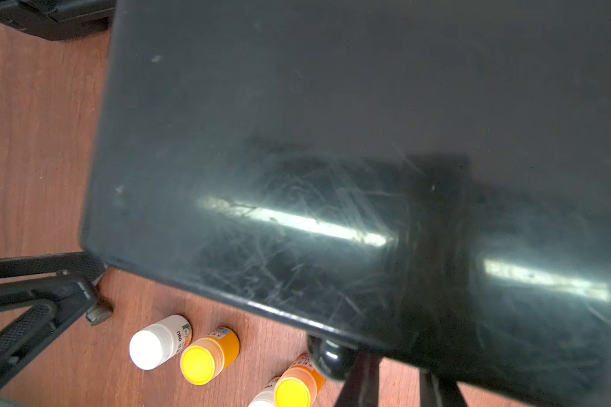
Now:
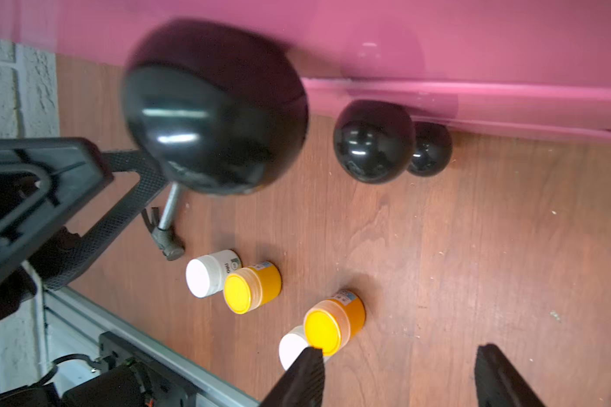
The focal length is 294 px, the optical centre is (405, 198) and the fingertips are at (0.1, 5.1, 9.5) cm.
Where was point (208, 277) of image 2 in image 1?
[161, 349]
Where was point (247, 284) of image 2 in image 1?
[212, 356]
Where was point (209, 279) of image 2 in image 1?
[162, 351]
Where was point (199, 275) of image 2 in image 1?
[149, 347]
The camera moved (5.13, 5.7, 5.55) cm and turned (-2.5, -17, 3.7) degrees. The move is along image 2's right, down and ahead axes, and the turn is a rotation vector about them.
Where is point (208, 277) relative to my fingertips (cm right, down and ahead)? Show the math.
Match in image 1: (161, 349)
Lens distortion: small
Without the rotation = (161, 349) rotated by (2.5, 17, -3.7) degrees = (293, 321)
Disparity in x = 293 - 208 = 85 px
Pixels from centre = 293 - 405 = -112 px
Depth = (focal length × move right - pixels from centre × move ahead) / disparity = (294 × 5.13 - (-112) × 5.55) / 85 = (1508.22 - (-621.6)) / 85 = 2129.82 / 85 = 25.1 cm
Right of the camera ≈ -16.8 cm
Down from the camera ≈ 6.3 cm
From the fingertips = (right, down, depth) - fingertips = (-16.8, 6.3, 25.1) - (0.1, 5.1, 9.5) = (-16.9, 1.2, 15.6) cm
Would the fingertips close on that exact spot? no
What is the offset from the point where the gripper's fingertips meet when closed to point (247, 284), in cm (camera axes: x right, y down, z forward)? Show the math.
Match in image 1: (212, 356)
Lens distortion: small
Without the rotation = (212, 356) rotated by (2.5, 17, -3.7) degrees = (330, 329)
Disparity in x = 330 - 247 = 83 px
Pixels from centre = 330 - 405 = -75 px
Depth = (focal length × move right - pixels from centre × move ahead) / disparity = (294 × 5.13 - (-75) × 5.55) / 83 = (1508.22 - (-416.25)) / 83 = 1924.47 / 83 = 23.2 cm
Right of the camera ≈ -12.4 cm
Down from the camera ≈ 6.4 cm
From the fingertips = (right, down, depth) - fingertips = (-12.4, 6.4, 23.2) - (0.1, 5.1, 9.5) = (-12.5, 1.3, 13.7) cm
Would the fingertips close on that exact spot? no
